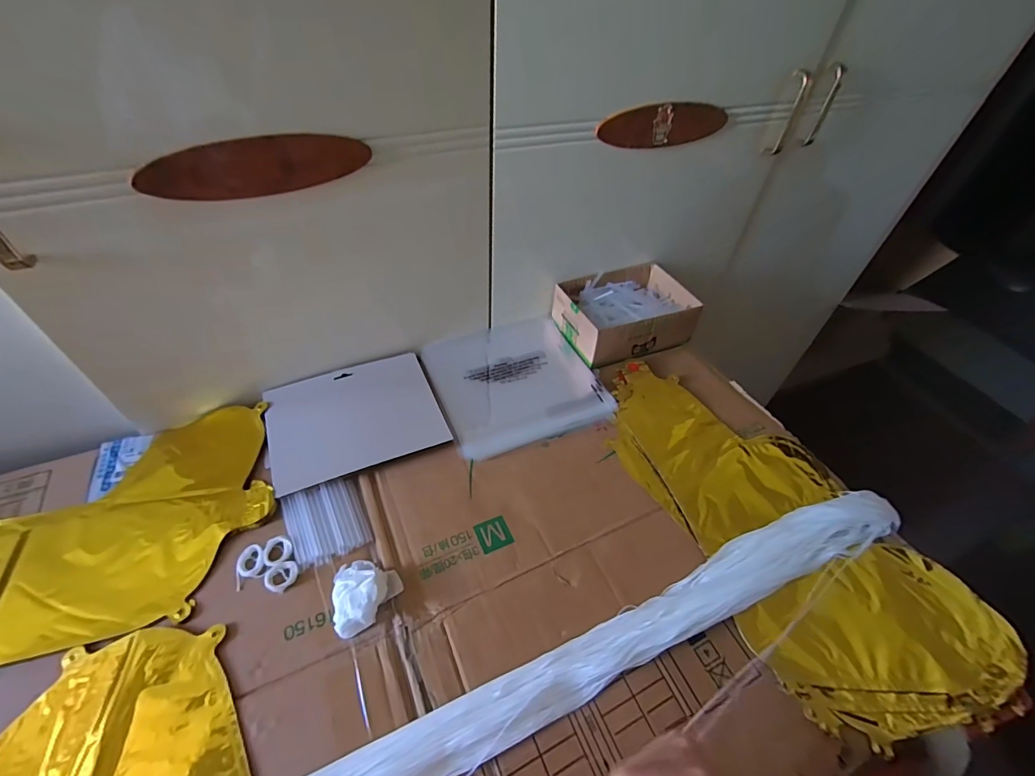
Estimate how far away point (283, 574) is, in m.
0.41
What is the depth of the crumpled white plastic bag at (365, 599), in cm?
40.3
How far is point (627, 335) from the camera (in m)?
0.64
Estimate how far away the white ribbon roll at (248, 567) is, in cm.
41.9
